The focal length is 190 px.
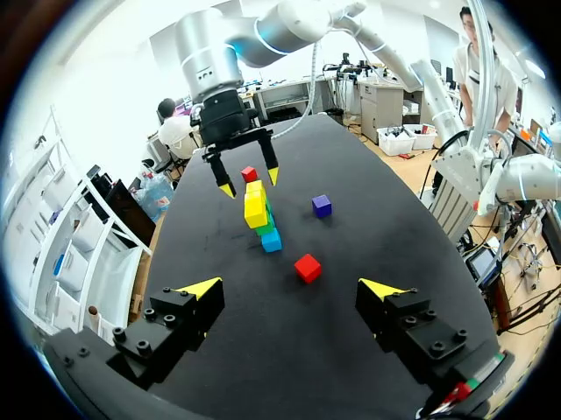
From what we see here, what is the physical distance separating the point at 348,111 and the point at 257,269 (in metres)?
2.84

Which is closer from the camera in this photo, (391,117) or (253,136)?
(253,136)

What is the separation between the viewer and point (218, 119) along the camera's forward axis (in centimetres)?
23.9

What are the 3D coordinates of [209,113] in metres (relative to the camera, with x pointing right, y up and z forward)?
(-0.125, 0.160, 0.242)

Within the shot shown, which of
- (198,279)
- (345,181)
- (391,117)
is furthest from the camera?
(391,117)

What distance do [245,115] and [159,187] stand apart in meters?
2.06

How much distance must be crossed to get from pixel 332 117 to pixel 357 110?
1.290 ft

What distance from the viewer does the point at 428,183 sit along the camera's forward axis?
1376 millimetres

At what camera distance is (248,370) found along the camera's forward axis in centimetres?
19.6

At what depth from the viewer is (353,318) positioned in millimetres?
230

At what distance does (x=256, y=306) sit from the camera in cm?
27.2

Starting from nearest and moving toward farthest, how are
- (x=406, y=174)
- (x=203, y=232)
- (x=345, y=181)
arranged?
(x=203, y=232), (x=345, y=181), (x=406, y=174)

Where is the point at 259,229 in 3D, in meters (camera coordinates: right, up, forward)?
(-0.053, -0.027, 0.322)

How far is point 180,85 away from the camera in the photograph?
2150 millimetres

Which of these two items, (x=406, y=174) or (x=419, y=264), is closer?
(x=419, y=264)

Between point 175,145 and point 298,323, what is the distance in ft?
7.31

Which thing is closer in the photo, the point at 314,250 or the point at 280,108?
the point at 314,250

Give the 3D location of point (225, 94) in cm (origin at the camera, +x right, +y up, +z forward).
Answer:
(-10.1, 19.0, 23.7)

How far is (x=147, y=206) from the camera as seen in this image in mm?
1674

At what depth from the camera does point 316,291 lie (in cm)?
27.2

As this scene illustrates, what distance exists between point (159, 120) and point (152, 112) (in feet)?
0.78

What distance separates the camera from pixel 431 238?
281 mm

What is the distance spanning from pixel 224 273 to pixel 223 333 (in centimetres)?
11.8
